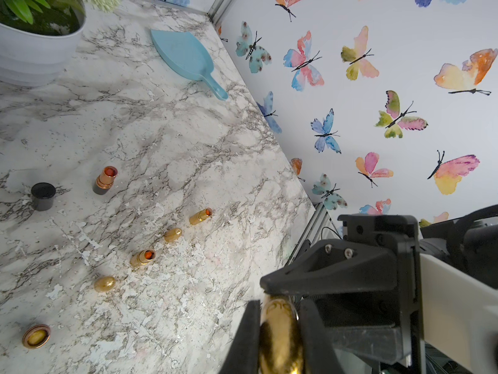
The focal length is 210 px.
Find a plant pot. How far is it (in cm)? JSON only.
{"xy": [31, 57], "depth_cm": 24.9}
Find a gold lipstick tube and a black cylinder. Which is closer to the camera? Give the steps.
Gold lipstick tube: at (280, 339), depth ≈ 7.0 cm
Black cylinder: at (43, 190), depth ≈ 24.4 cm
Comparison: 7.0 < 24.4
Closer: gold lipstick tube
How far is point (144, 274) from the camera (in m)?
0.33
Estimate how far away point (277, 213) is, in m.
0.62
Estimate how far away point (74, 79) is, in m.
0.34
